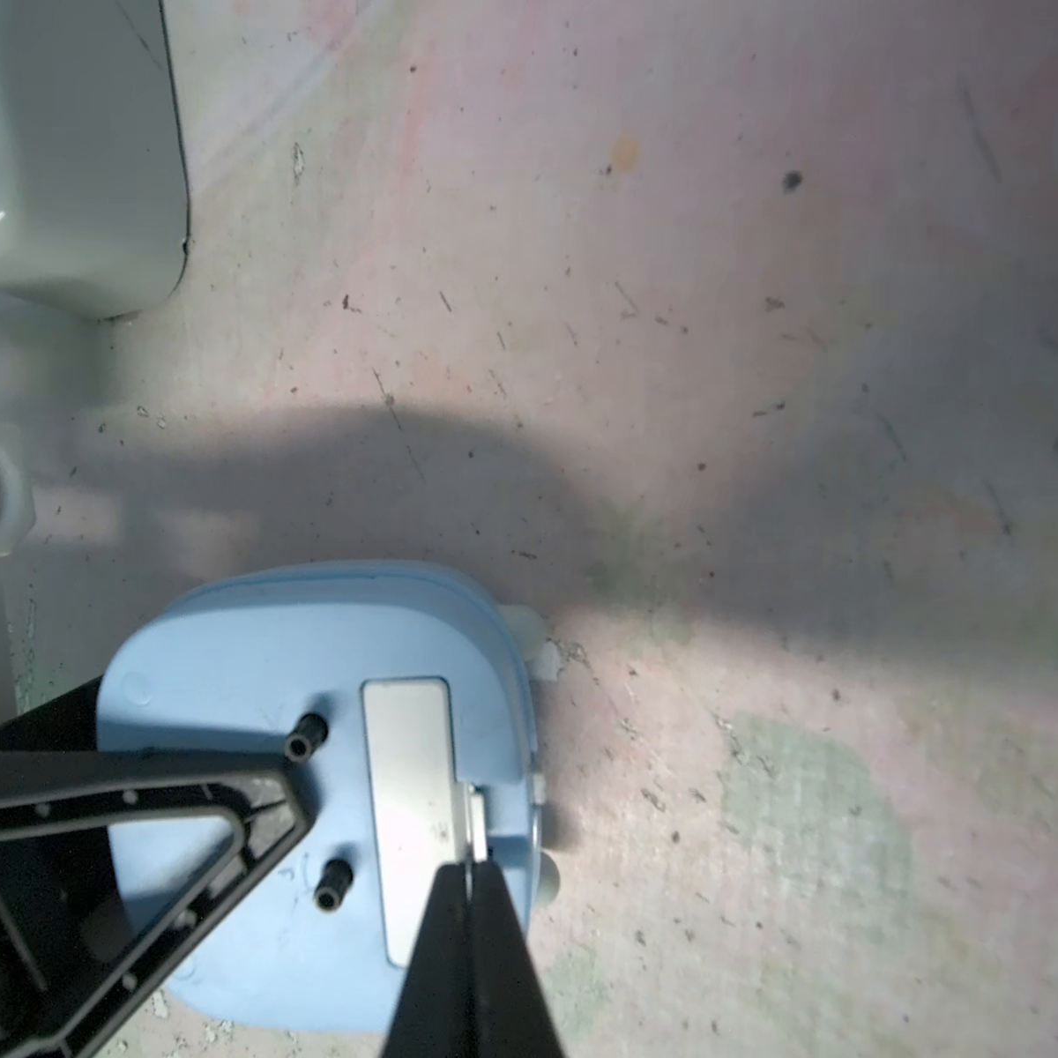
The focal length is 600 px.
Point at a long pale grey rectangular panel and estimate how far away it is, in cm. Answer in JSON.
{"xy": [408, 779], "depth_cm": 11.7}
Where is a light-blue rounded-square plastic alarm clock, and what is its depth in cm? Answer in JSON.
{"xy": [234, 696], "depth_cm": 12.1}
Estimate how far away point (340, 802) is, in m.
0.12
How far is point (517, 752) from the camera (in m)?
0.12
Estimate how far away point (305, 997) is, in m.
0.13
